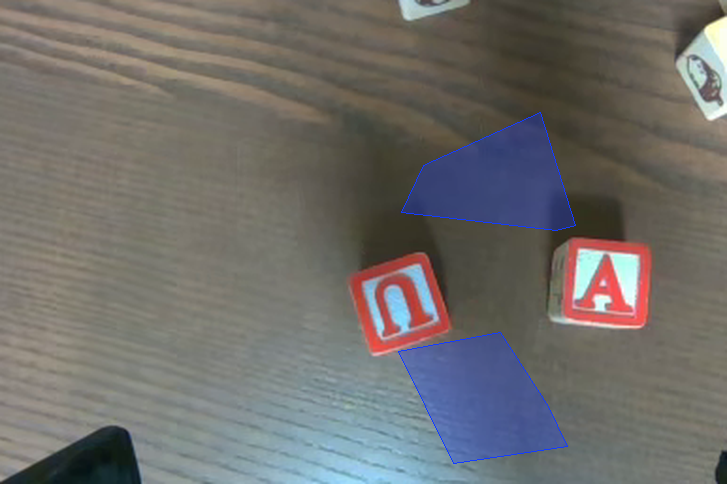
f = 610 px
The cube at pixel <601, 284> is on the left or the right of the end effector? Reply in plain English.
It's right for the cube at pixel <601, 284>.

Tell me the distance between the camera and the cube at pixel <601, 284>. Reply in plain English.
Roughly 21.7 cm.

